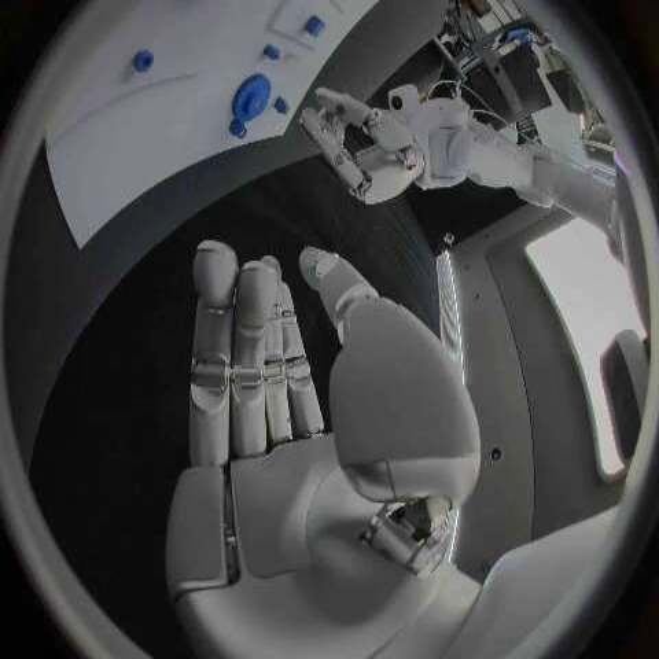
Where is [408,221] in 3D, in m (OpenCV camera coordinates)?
(1.003, -1.010, 1.922)

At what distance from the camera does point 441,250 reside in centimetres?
233.5

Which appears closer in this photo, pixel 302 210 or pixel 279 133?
pixel 279 133

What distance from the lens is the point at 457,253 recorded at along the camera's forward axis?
2.054m

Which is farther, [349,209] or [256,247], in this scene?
[349,209]

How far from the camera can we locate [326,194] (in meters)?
1.055

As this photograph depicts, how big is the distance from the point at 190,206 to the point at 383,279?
1.196 meters

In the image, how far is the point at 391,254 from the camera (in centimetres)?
142.1

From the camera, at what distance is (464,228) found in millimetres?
1982

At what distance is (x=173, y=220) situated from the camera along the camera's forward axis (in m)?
0.223

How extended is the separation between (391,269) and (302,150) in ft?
3.527

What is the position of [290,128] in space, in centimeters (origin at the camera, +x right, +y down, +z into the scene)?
(-7.3, -35.3, 31.3)

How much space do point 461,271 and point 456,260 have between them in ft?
0.783

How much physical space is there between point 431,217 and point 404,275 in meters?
1.407

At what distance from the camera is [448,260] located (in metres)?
2.151

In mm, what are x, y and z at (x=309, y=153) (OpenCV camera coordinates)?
(-48, -474, 518)

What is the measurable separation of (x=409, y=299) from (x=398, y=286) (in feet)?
0.552

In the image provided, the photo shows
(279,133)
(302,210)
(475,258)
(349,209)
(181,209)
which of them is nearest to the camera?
(181,209)

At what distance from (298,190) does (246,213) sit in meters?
0.355

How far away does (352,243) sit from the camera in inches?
43.60

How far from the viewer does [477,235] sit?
1.881 m

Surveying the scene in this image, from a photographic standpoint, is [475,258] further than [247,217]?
Yes

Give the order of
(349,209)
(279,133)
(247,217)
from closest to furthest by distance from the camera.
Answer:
1. (279,133)
2. (247,217)
3. (349,209)
